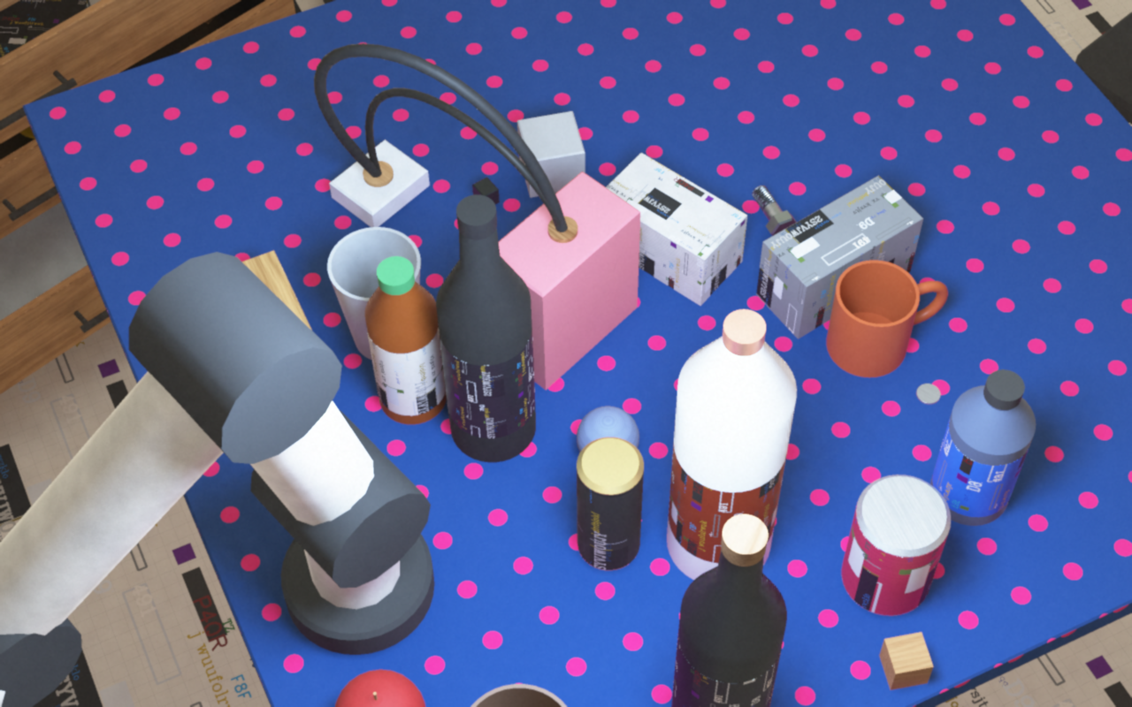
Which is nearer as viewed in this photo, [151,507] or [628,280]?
[151,507]

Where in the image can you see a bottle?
[984, 449]

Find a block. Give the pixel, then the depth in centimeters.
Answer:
(486, 189), 173.4 centimeters

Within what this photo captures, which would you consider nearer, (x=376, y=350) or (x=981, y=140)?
(x=376, y=350)

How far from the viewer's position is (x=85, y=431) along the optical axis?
265.1 cm

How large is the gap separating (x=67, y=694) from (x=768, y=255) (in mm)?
1275

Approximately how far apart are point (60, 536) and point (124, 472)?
90 millimetres

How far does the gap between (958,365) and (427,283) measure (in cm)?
49.3

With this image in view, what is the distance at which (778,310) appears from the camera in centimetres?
166.2

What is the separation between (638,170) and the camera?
1.682 m

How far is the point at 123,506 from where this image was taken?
1.227 meters

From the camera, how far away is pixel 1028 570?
1.520 m

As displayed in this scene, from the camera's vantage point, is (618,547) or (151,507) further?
(618,547)

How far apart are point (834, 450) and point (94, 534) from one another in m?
0.656

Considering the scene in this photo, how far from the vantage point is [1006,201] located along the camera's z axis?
1.747 metres

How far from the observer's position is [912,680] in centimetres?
145.1

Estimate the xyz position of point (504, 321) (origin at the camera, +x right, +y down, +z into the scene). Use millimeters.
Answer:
(-48, -25, 1429)

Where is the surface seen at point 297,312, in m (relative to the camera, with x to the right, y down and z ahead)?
(-0.239, -0.037, 1.619)

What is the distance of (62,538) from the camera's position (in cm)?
125.9
